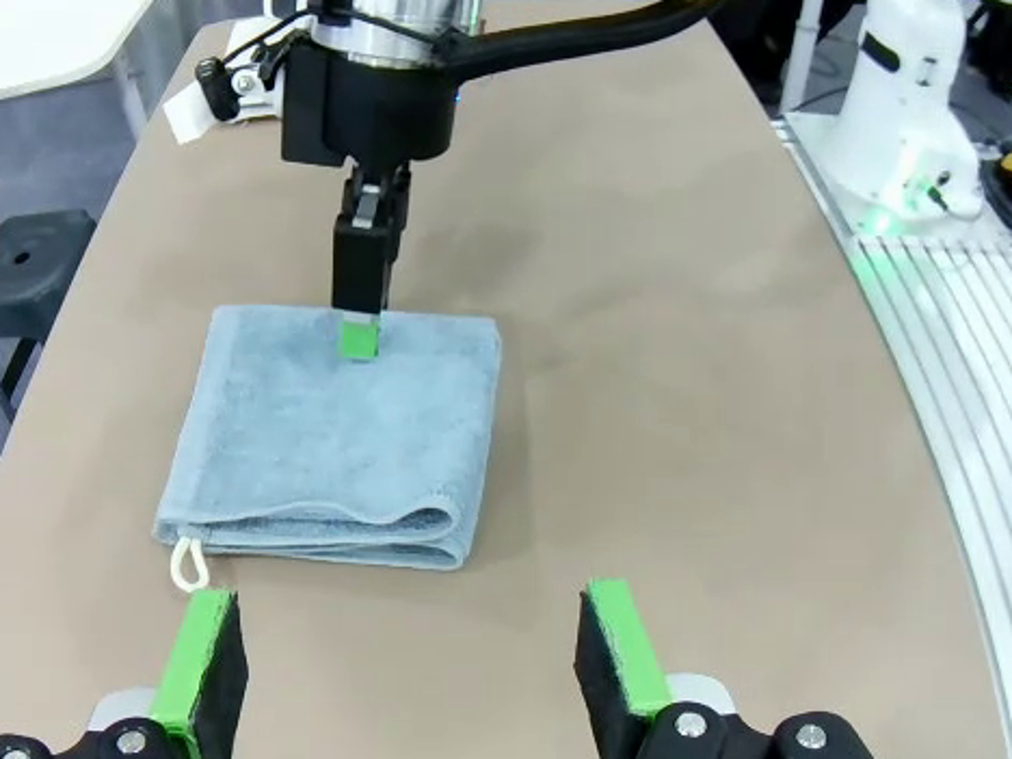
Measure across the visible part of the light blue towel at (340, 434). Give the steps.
Physical size ~ 17.8 cm
Opposite edges: (184, 422), (488, 446)
Apparent size = sqrt((488 - 184)**2 + (446 - 422)**2) = 305 px
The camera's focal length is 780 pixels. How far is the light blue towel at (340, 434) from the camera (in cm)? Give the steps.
Distance = focal length * physical size / apparent size = 780 * 17.8 / 305 = 45.5 cm
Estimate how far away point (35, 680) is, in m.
0.376
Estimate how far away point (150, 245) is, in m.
0.595
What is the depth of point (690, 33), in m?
0.761
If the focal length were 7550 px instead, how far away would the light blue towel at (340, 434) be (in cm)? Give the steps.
Distance = focal length * physical size / apparent size = 7550 * 17.8 / 305 = 440.6 cm
